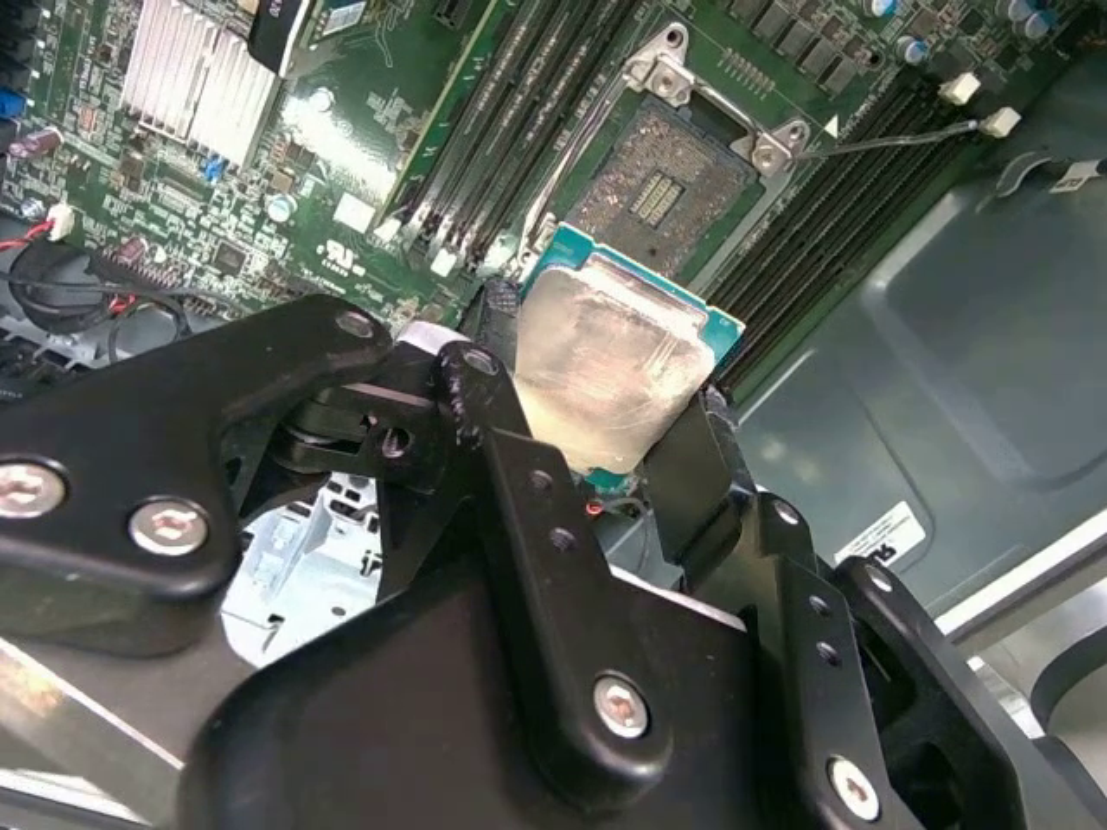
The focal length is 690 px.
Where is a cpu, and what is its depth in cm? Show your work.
Position in the image: (614, 374)
Endpoints: (518, 317), (681, 412)
Size in pixels = √((681 − 518)² + (412 − 317)²) = 189 px
Real size ≈ 4.1 cm
Depth = focal length × real size ÷ size in pixels = 690 × 4.1 ÷ 189 = 15.0 cm
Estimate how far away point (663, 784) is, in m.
0.065
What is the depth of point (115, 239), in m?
0.274
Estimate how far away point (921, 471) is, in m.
0.213
